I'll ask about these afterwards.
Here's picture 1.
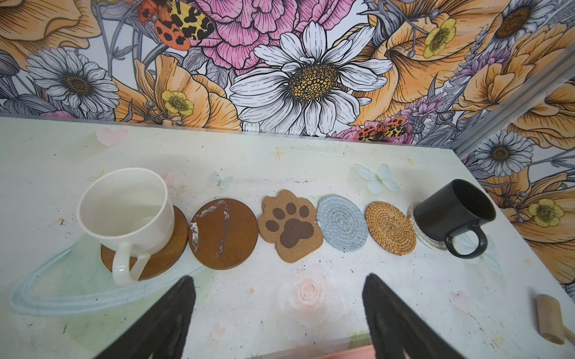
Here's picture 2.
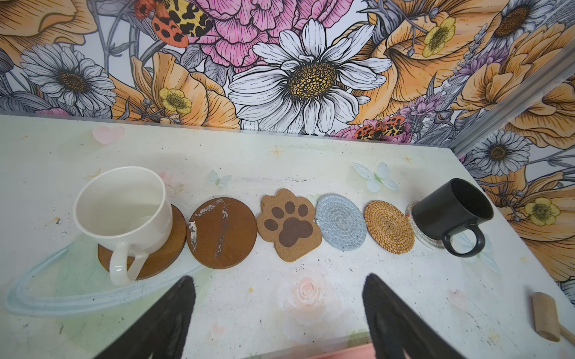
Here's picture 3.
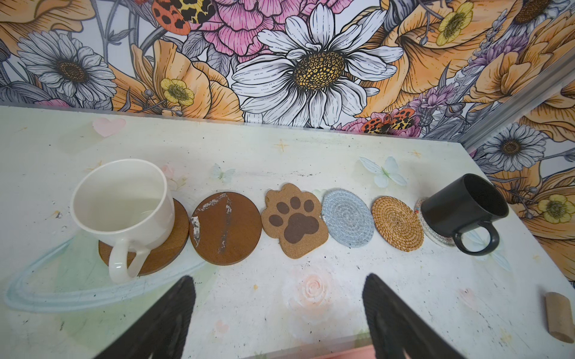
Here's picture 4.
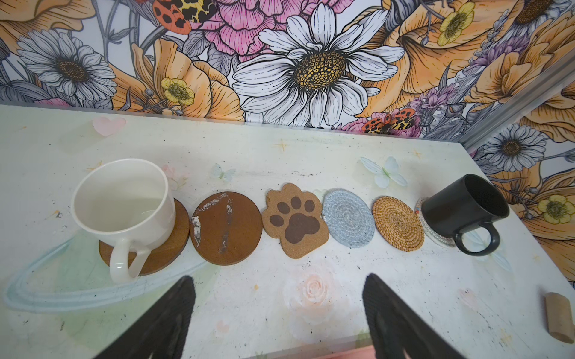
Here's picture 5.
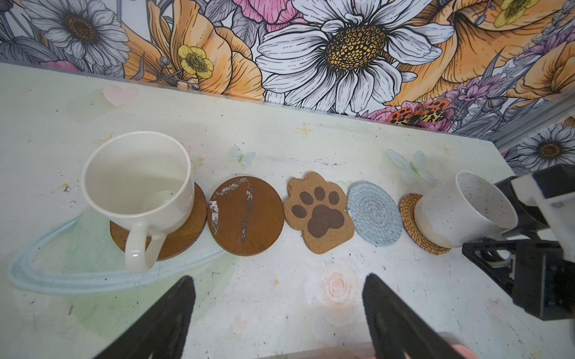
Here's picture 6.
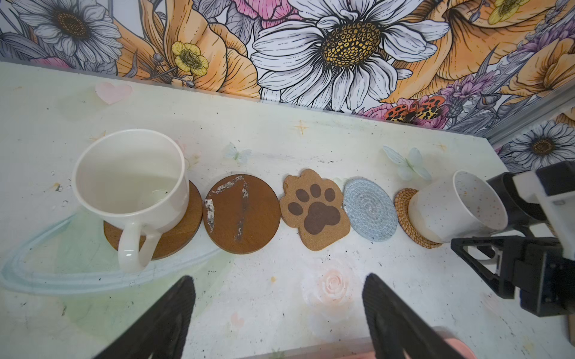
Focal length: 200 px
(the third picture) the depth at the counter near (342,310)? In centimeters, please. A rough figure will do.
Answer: Approximately 30 cm
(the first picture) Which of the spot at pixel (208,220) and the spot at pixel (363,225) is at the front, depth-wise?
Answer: The spot at pixel (208,220)
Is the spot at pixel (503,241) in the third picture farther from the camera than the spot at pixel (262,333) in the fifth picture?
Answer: Yes
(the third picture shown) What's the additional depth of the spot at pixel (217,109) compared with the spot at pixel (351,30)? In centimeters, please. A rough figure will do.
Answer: Approximately 10 cm
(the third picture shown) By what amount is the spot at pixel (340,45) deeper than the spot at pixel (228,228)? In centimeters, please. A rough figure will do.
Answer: Approximately 6 cm
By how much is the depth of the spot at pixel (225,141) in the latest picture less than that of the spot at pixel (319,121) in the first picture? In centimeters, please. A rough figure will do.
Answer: 17 cm
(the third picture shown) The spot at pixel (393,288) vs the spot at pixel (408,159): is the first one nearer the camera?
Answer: Yes
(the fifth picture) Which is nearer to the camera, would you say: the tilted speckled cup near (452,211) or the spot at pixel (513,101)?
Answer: The tilted speckled cup near (452,211)
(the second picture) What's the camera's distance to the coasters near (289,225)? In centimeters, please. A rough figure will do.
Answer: Approximately 36 cm
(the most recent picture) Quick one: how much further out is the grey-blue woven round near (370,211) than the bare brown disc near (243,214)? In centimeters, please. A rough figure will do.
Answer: Approximately 6 cm
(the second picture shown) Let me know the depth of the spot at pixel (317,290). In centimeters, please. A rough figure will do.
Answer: Approximately 32 cm
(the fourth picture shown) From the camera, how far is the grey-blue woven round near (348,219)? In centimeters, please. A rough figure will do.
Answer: Approximately 38 cm
